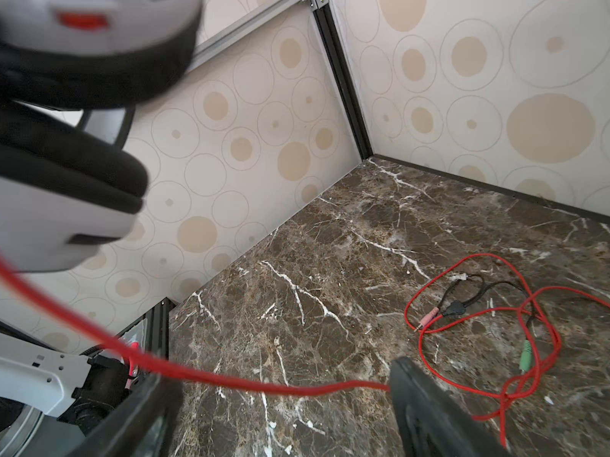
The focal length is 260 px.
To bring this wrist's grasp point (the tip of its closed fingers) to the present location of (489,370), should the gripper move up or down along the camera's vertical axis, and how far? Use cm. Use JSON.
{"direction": "down", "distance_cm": 10.6}

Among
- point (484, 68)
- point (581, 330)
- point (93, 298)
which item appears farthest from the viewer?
point (93, 298)

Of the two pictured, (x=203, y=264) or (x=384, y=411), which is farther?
(x=203, y=264)

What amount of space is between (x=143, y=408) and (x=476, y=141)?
2.019 feet

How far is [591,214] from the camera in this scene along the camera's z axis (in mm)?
400

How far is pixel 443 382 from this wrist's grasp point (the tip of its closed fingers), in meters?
0.317

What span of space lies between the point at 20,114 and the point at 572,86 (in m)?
0.539

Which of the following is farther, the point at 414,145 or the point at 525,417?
the point at 414,145

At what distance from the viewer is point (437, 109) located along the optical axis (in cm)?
54.4

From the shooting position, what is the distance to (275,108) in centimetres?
66.4

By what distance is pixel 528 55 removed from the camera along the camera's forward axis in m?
0.374

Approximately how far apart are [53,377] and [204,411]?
0.734 ft

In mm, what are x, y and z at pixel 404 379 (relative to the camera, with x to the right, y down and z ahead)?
(32, 46, 86)

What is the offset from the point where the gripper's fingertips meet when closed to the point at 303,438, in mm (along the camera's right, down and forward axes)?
(4, 210, 248)

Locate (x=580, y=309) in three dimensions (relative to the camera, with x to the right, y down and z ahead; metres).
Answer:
(0.320, 0.089, 0.323)

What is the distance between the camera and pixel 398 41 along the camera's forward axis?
1.714 feet

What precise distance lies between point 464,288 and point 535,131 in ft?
0.848

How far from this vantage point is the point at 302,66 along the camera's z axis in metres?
0.658

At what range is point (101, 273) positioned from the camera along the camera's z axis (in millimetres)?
618

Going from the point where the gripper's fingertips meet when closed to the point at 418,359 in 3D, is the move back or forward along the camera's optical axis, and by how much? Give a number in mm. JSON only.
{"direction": "forward", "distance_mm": 259}

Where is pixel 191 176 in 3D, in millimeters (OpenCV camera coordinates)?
(-290, -124, 631)

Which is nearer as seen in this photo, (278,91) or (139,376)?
(139,376)

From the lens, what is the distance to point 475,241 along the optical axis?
0.439m

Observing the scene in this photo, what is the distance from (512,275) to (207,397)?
51.1 centimetres

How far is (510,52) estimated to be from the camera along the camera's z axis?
0.389 metres

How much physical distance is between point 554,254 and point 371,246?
25.7cm

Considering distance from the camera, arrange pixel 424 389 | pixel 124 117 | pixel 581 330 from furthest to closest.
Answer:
pixel 581 330, pixel 124 117, pixel 424 389
